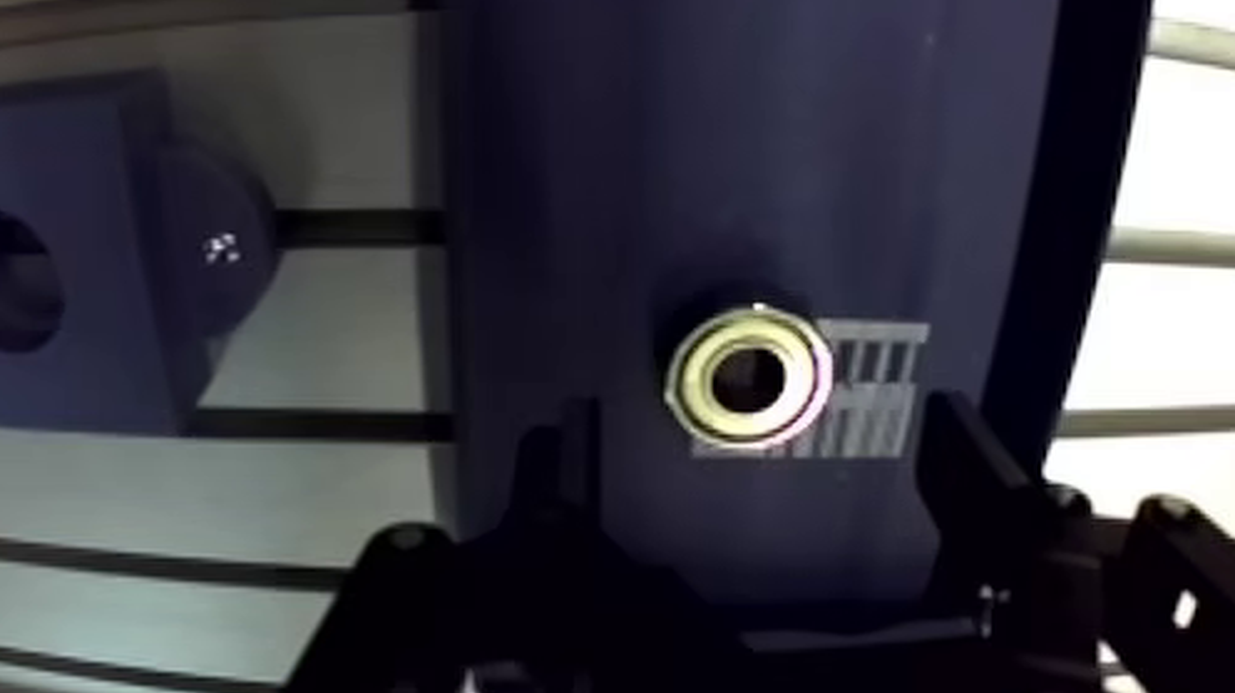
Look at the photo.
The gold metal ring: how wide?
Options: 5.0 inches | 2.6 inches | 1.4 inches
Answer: 1.4 inches
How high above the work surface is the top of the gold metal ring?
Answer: 0.7 inches
